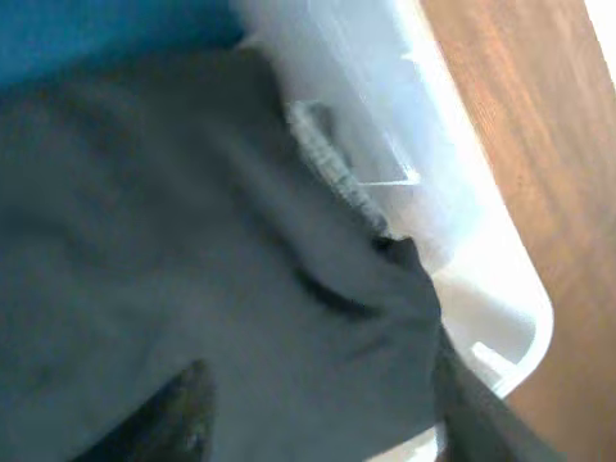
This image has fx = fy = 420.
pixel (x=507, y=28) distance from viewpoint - 32.1 cm
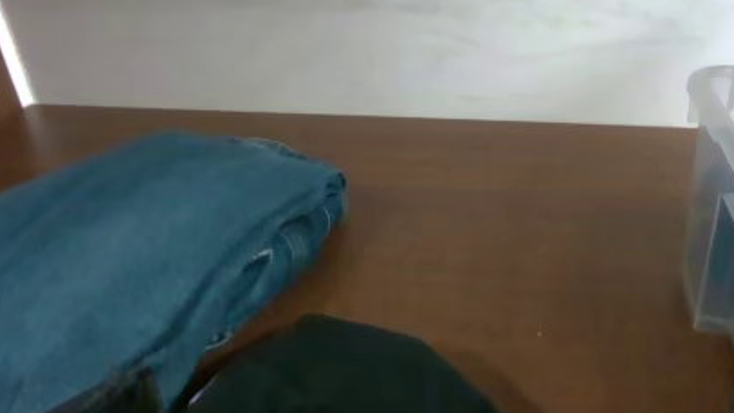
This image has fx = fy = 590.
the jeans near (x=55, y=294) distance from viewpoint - 32.4 cm
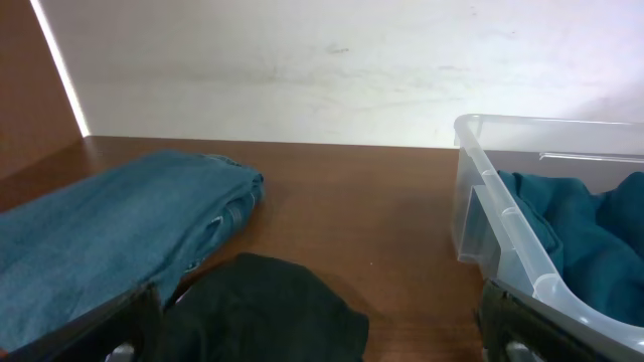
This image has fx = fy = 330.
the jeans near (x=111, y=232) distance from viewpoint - 30.3 cm
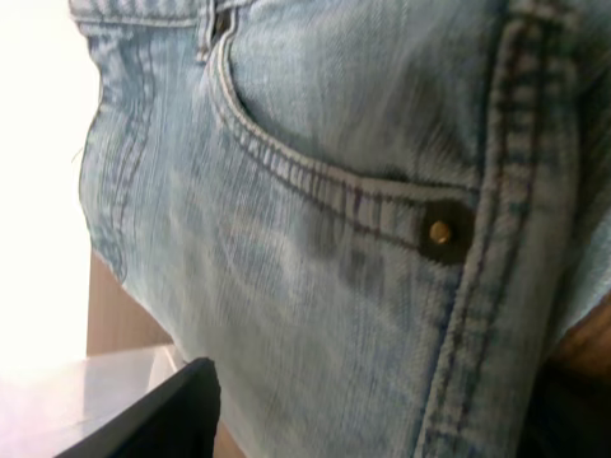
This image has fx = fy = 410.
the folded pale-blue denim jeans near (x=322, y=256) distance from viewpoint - 10.0 cm
